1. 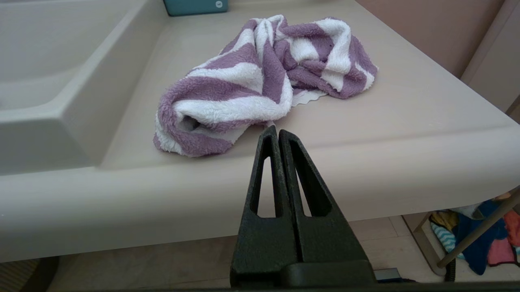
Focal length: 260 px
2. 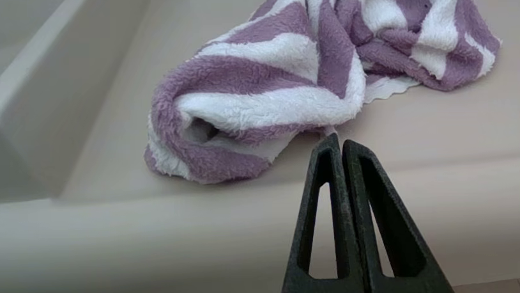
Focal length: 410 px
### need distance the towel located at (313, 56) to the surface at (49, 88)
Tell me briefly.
It comes to 148 mm.

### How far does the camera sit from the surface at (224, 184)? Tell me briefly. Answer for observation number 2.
About 225 mm from the camera.

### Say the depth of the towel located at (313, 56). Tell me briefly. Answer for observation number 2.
Its depth is about 223 mm.

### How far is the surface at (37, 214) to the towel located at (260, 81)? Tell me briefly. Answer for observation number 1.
~210 mm

